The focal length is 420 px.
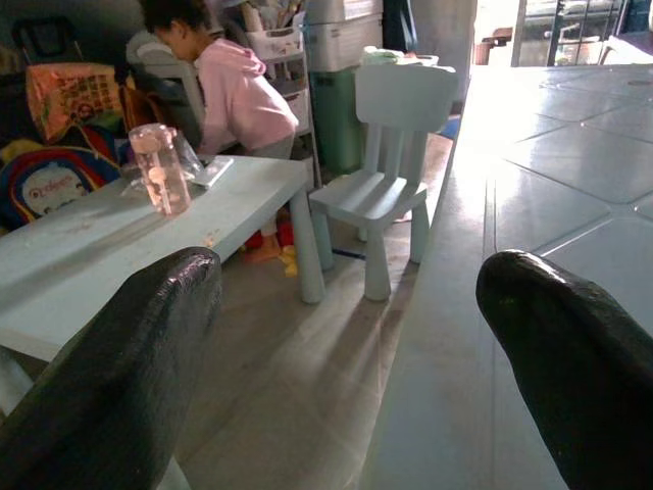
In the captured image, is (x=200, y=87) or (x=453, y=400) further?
(x=200, y=87)

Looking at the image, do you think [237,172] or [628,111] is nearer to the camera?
[628,111]

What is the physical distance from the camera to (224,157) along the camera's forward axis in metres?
1.083

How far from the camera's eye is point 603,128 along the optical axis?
38.9 cm

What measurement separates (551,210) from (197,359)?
23.9 cm

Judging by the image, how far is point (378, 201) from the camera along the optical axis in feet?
3.742

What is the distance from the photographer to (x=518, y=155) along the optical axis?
339 mm

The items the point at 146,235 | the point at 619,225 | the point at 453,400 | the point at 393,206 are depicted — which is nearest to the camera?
the point at 453,400

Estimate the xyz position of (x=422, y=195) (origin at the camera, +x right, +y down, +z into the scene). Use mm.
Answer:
(274, -144, 1212)

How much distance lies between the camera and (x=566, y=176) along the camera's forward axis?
299 mm

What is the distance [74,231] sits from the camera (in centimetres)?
85.2

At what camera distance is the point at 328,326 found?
1135mm

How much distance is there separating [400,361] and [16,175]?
1220 millimetres

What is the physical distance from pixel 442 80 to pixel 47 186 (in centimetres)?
106.0

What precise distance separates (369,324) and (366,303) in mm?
85

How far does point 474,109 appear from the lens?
18.82 inches

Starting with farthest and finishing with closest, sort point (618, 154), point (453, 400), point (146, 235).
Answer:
point (146, 235) → point (618, 154) → point (453, 400)

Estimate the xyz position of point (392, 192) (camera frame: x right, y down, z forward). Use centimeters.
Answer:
(17.9, -14.9, 118.1)

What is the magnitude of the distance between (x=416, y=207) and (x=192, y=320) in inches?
47.89

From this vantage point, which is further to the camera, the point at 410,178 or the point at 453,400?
the point at 410,178

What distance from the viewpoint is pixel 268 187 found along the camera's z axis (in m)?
0.929

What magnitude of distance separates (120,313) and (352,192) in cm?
115.2

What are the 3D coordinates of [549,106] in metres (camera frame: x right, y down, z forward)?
(0.250, -0.156, 0.466)
